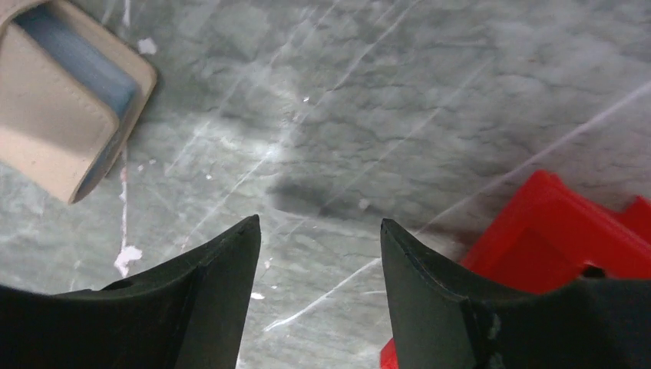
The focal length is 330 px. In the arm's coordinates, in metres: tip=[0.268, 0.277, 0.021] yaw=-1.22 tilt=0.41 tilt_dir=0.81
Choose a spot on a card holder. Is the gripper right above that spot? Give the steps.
Card holder: at (64, 132)
Where the gripper would land: (324, 210)
Offset right in the image ≈ -0.093 m
Offset up in the image ≈ 0.045 m
Image right, in the arm's axes = (cos(yaw), sin(yaw)) = (cos(-1.22), sin(-1.22)) = (0.344, -0.939)
Image up, in the arm's axes = (-sin(yaw), cos(yaw)) = (0.939, 0.344)
Move = offset right × image right + offset up × image up = -0.093 × (0.344, -0.939) + 0.045 × (0.939, 0.344) = (0.010, 0.103) m
Target = tip + move = (0.268, 0.277) + (0.010, 0.103) = (0.278, 0.380) m
Distance to move = √(0.010² + 0.103²) = 0.103 m
Lined up (within 0.02 m)? 0.103 ≥ 0.02, so no
